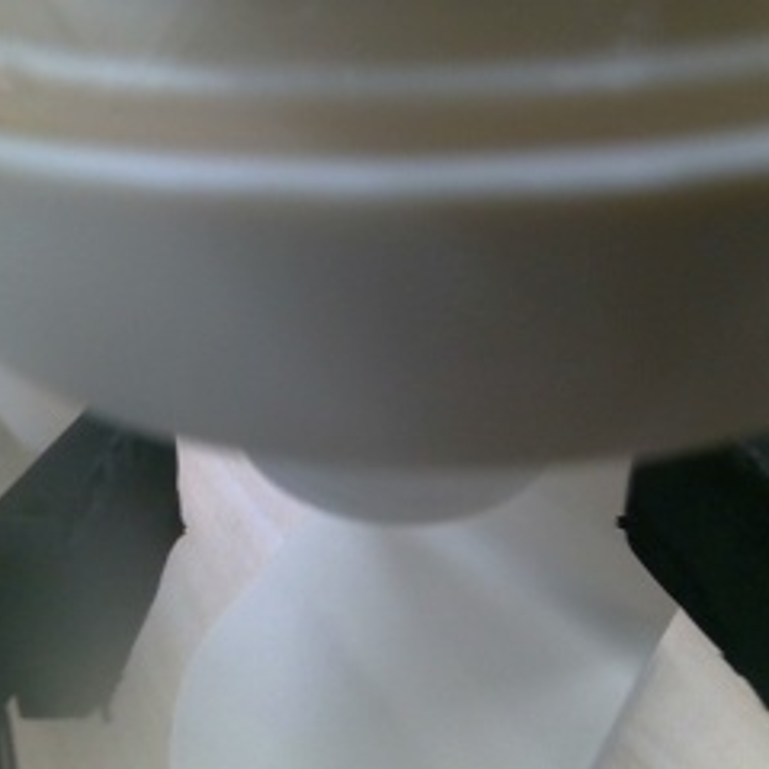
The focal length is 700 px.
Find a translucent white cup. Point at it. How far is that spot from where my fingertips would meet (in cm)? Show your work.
Where the fingertips would meet: pixel (396, 424), depth ≈ 11.2 cm
Translucent white cup: pixel (418, 642), depth ≈ 19.2 cm
Ahead = object depth - fingertip depth = 19.2 - 11.2 = 8.0 cm
Right of the fingertips ≈ 1.2 cm
Down from the fingertips ≈ 6.5 cm
Total distance = sqrt(ahead^2 + right^2 + down^2) = sqrt(8.0^2 + 1.2^2 + 6.5^2) = 10.4 cm
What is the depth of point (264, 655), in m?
0.193
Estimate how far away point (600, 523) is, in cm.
18.0
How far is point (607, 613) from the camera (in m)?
0.186
